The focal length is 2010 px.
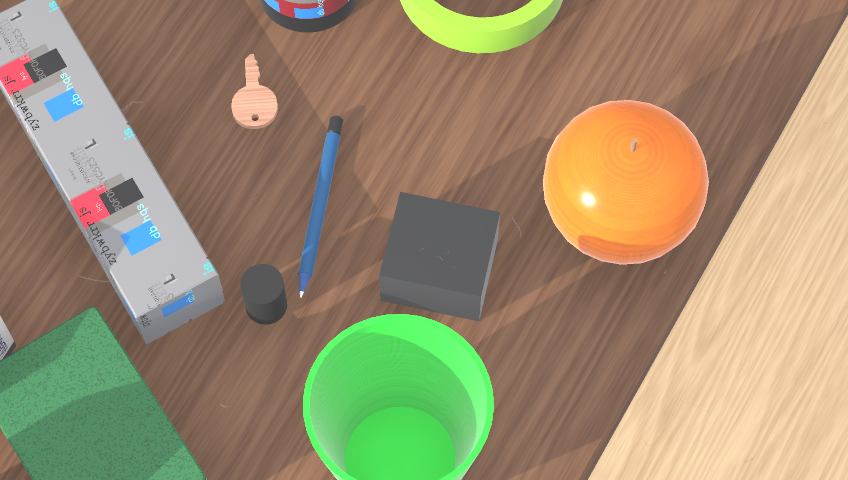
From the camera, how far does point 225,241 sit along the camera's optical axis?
104.0 cm

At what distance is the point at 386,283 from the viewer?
39.50 inches

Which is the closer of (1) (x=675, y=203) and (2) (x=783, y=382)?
(1) (x=675, y=203)

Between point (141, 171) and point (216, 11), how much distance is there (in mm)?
125

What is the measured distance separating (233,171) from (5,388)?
171 mm

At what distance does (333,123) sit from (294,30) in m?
0.06

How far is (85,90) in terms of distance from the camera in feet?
3.38

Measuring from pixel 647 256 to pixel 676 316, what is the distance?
54mm

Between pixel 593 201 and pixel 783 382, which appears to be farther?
pixel 783 382

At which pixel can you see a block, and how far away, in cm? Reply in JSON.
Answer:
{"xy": [439, 256], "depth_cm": 99.9}

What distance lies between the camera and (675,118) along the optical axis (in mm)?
999

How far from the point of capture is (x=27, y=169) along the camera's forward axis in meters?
1.06

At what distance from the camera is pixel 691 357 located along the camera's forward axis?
6.495 feet

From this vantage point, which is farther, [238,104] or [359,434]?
[238,104]

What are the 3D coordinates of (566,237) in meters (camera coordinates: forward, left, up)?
(1.005, -0.071, 0.001)

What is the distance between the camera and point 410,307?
40.41 inches

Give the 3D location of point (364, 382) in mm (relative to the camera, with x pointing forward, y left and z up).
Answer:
(968, 29, -69)

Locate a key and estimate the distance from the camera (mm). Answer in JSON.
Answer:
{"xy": [254, 100], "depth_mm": 1068}

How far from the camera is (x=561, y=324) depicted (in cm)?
102.3
